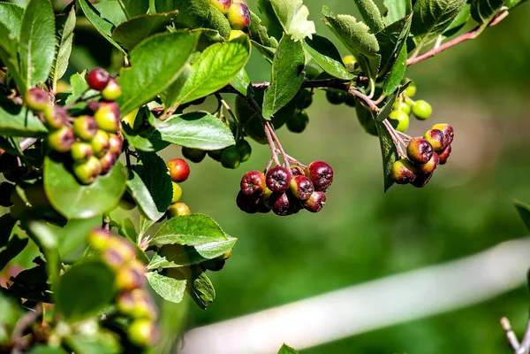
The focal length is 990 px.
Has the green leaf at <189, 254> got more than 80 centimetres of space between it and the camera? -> no
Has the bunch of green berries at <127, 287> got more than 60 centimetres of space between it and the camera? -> no
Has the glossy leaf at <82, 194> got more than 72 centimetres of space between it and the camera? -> no
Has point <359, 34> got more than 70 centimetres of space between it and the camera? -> no
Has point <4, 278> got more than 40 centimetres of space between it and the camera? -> yes
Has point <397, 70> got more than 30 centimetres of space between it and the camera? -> yes
